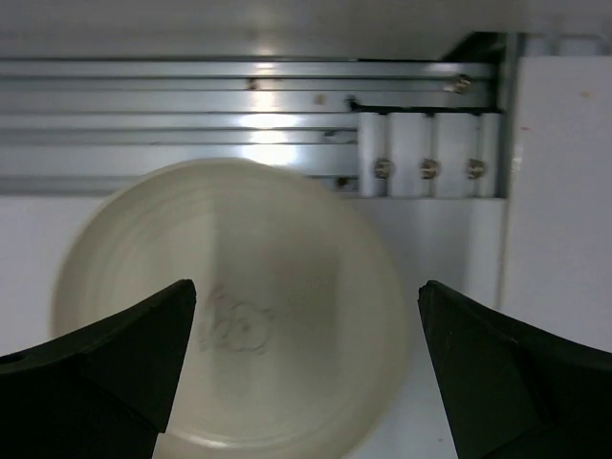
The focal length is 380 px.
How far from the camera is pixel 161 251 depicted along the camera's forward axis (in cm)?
22.2

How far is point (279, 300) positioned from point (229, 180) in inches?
3.03

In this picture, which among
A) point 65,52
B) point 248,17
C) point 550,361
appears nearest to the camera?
point 550,361

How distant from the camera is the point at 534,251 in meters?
0.223

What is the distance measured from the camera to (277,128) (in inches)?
8.98

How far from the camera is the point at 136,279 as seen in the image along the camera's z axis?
22.2 centimetres

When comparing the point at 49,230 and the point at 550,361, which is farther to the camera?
the point at 49,230

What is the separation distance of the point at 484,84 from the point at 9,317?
32.3cm

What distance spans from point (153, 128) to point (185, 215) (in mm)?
57

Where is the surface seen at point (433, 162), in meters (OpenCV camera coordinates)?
(0.073, -0.043, 0.227)

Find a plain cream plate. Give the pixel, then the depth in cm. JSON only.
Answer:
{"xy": [229, 306], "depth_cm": 22.7}

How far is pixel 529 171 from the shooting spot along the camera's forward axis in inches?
8.50

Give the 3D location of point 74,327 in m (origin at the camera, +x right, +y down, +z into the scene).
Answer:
(-0.147, 0.057, 0.228)

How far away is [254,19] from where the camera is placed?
18.9 cm

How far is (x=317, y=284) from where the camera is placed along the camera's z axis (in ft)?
0.741

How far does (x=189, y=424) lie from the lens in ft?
0.785

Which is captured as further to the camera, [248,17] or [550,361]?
[248,17]

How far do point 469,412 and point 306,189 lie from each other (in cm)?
14.3
